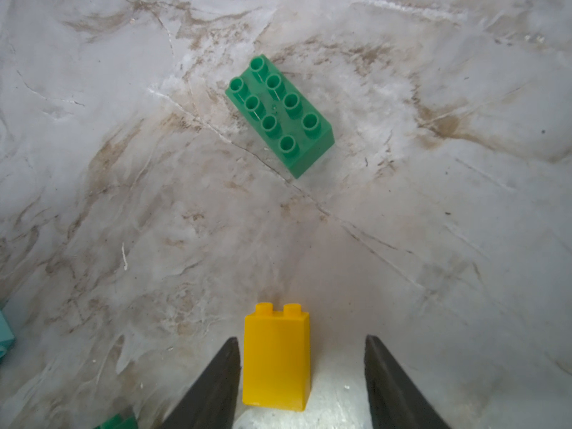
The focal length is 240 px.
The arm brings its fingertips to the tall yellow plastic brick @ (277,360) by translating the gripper 1.4cm to the left, 2.4cm down and 1.3cm forward.
